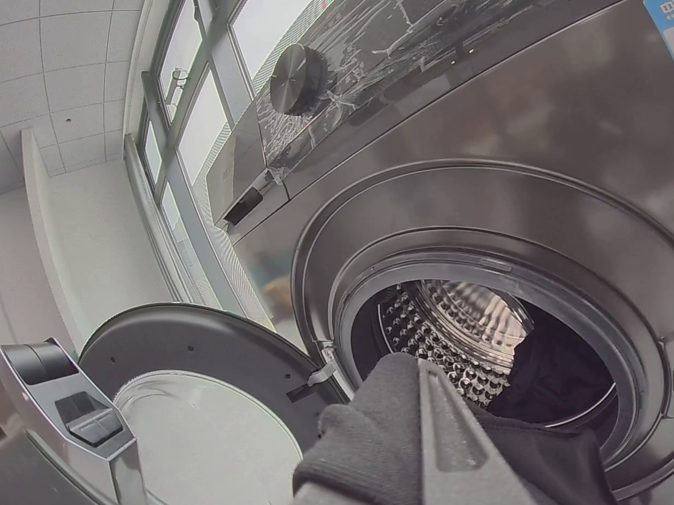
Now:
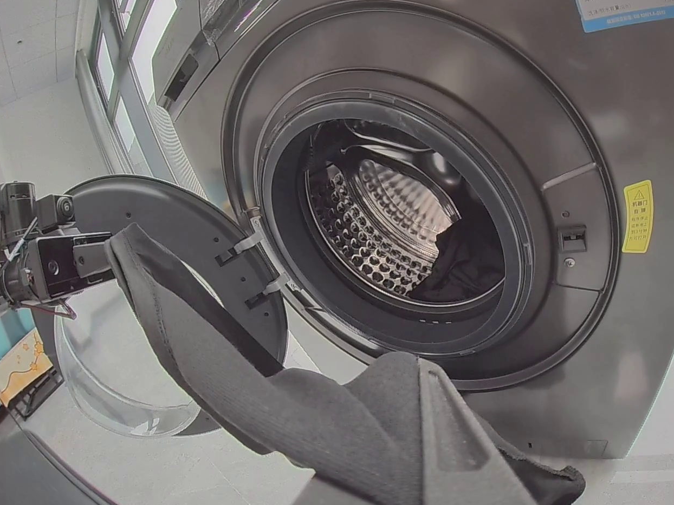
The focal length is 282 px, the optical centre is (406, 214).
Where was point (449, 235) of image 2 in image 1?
[530, 348]
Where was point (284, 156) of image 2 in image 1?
[365, 300]
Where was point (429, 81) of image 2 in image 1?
[547, 247]
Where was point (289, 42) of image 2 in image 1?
[374, 193]
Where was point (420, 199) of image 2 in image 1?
[490, 304]
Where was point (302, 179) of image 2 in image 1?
[375, 310]
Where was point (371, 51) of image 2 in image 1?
[478, 213]
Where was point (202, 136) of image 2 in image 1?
[267, 266]
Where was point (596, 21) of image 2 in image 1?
out of view
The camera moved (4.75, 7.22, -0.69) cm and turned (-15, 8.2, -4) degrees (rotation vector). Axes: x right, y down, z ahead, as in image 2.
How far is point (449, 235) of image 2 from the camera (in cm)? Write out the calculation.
Match in image 1: (530, 348)
Lens distortion: too large to triangulate
Depth by eye ≈ 46.0 cm
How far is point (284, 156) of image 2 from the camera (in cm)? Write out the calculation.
Match in image 1: (365, 300)
Lens distortion: too large to triangulate
Depth by eye ≈ 28.7 cm
